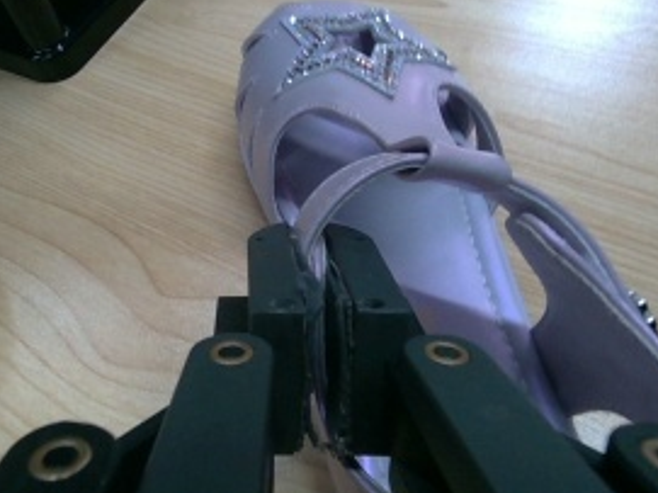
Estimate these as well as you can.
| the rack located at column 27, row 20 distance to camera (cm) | 18.7 |
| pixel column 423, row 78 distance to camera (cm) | 10.5 |
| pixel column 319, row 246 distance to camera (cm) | 9.7 |
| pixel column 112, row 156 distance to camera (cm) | 18.4 |
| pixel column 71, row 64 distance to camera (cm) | 20.4 |
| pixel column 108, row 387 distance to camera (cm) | 14.2 |
